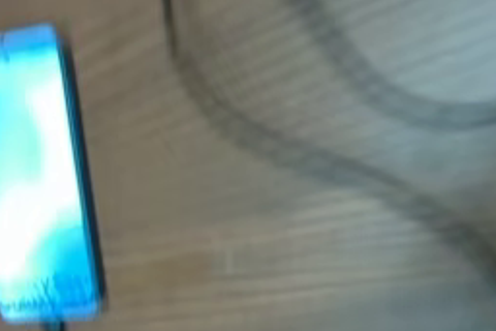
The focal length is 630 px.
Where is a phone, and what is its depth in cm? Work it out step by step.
Position in the image: (14, 68)
Opposite edges: (7, 31), (52, 322)
Size in the image = √((52 - 7)² + (322 - 31)²) = 294 px
True size ≈ 17.4 cm
Depth = focal length · true size / size in the image = 630 · 17.4 / 294 = 37.3 cm
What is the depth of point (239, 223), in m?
0.340
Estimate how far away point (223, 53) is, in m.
0.331
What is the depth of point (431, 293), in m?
0.316
